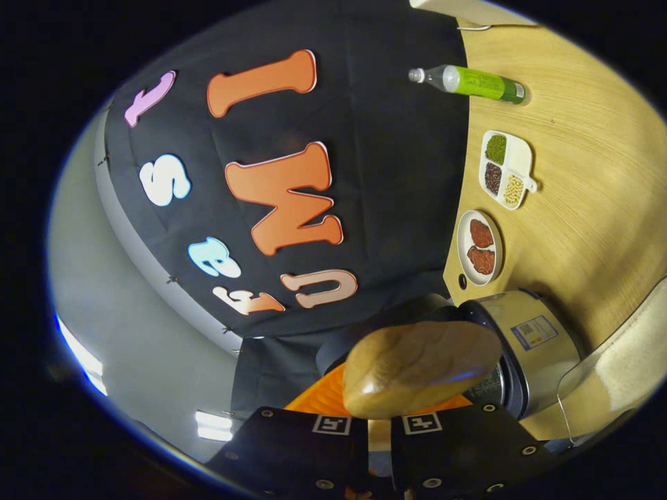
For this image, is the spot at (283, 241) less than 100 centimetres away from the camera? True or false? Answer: True
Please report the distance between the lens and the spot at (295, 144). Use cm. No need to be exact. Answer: 52 centimetres
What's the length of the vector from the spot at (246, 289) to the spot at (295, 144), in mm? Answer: 692 millimetres
